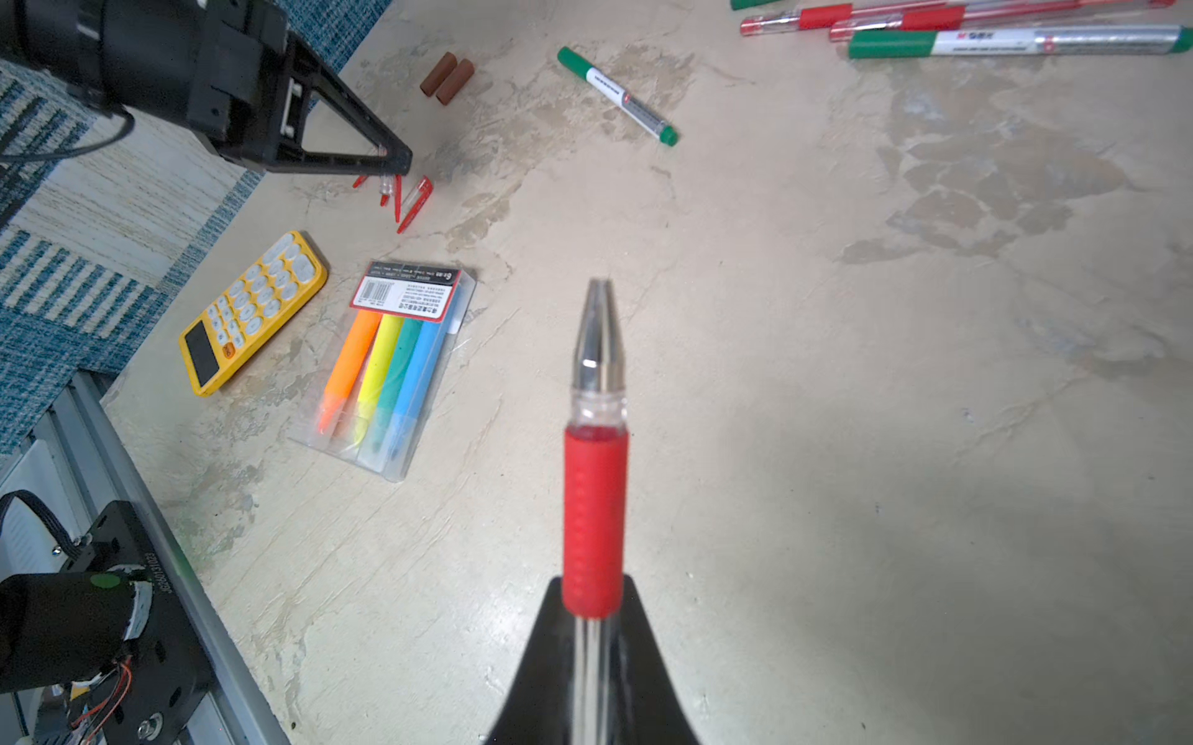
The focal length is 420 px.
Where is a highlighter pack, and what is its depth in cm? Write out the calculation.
Pixel: (370, 394)
Opposite edges: (345, 459), (418, 264)
Apparent size = √((418 − 345)² + (459 − 264)²) = 208 px
Actual size ≈ 13.2 cm
Depth = focal length × actual size / apparent size = 420 × 13.2 / 208 = 26.7 cm
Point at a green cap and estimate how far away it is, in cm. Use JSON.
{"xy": [872, 45], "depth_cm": 24.6}
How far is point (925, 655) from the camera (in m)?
0.160
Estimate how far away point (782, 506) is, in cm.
19.2
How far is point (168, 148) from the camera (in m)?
0.449
